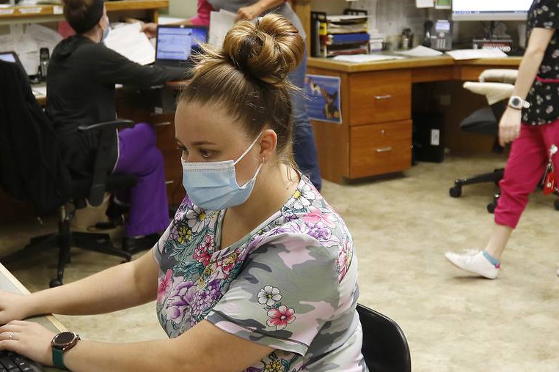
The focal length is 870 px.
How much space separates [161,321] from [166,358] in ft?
0.69

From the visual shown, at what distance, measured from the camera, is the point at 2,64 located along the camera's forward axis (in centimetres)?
326

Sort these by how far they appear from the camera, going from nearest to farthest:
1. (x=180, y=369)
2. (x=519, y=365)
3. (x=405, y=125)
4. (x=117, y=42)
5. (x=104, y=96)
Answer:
(x=180, y=369) < (x=519, y=365) < (x=104, y=96) < (x=117, y=42) < (x=405, y=125)

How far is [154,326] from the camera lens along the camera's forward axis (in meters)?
3.25

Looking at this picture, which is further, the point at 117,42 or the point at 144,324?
the point at 117,42

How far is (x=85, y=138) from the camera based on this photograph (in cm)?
359

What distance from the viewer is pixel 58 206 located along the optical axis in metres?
3.53

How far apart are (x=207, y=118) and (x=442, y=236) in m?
3.06

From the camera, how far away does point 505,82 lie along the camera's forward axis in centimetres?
469

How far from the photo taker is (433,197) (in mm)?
4886

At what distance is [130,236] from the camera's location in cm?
400

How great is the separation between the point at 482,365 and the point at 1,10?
278 centimetres

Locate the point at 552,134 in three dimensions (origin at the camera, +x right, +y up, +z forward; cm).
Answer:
(107, 20, 344)

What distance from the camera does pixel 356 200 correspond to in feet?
15.8

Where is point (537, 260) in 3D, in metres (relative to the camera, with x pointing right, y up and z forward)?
(1.14, -0.33, 3.90)

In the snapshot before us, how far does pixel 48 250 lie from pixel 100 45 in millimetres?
1058

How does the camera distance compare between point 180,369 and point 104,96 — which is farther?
point 104,96

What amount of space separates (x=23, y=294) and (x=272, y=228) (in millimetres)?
546

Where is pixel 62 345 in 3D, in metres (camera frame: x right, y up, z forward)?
(-0.33, -0.24, 1.34)

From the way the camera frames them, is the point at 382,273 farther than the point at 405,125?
No

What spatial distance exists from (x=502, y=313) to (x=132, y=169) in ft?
5.48

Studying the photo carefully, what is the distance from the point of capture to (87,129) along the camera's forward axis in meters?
3.52

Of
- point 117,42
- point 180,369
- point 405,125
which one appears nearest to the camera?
point 180,369
